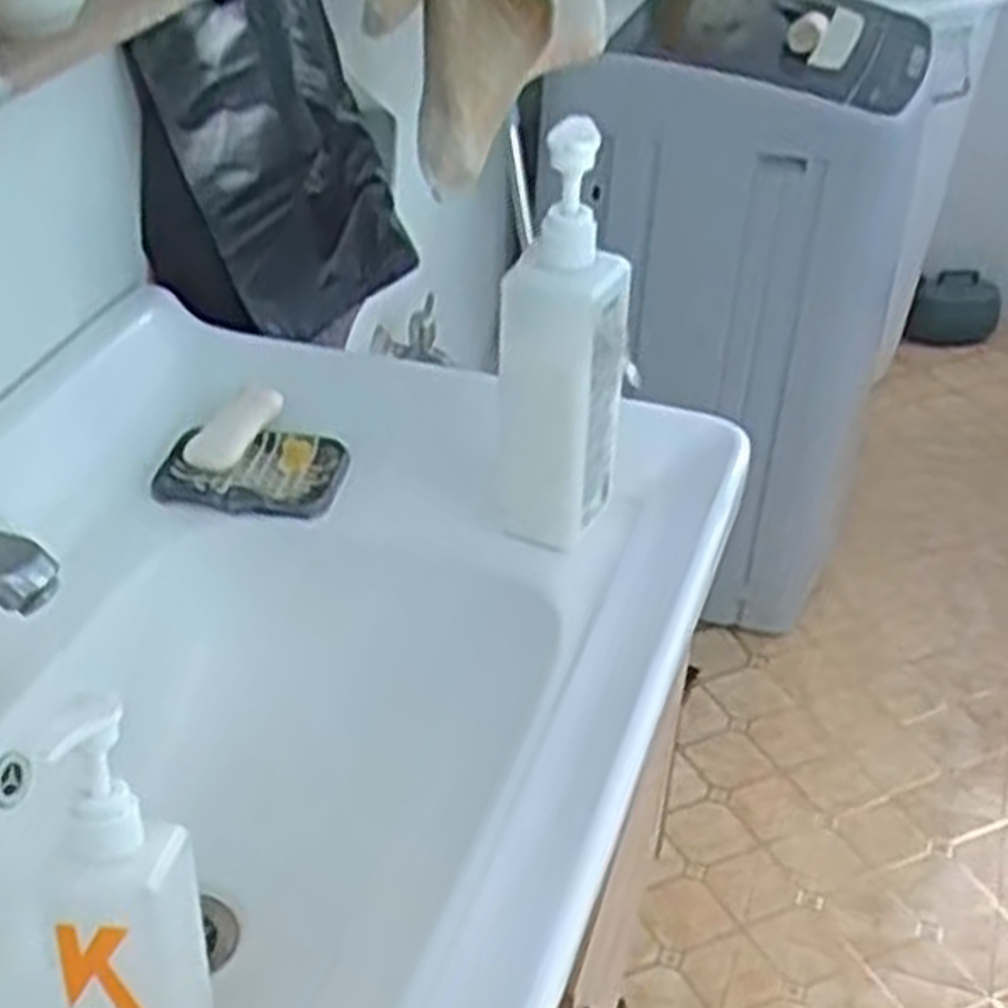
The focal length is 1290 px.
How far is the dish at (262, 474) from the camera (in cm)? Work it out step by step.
Edges: (161, 462), (344, 478)
Physical size ≈ 12.3 cm
Size in pixels = sqrt((344 - 161)^2 + (478 - 462)^2) = 184 px
Depth = focal length * physical size / size in pixels = 1290 * 12.3 / 184 = 86.2 cm
